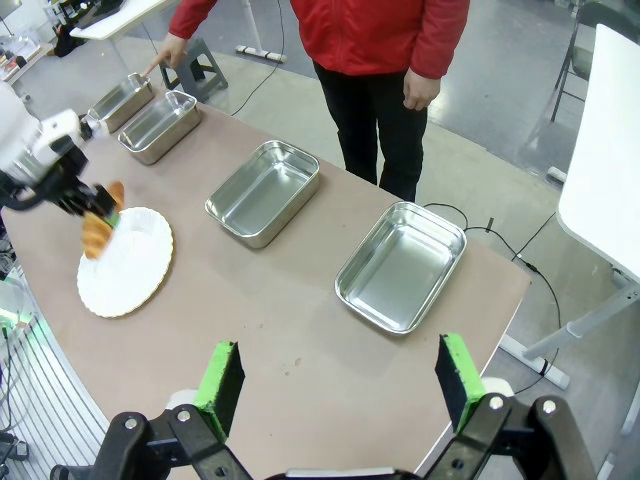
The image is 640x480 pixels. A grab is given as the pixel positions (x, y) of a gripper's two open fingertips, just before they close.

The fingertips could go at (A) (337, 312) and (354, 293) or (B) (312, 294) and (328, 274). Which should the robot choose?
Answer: A

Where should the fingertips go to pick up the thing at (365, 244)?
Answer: [[371, 220], [395, 236]]

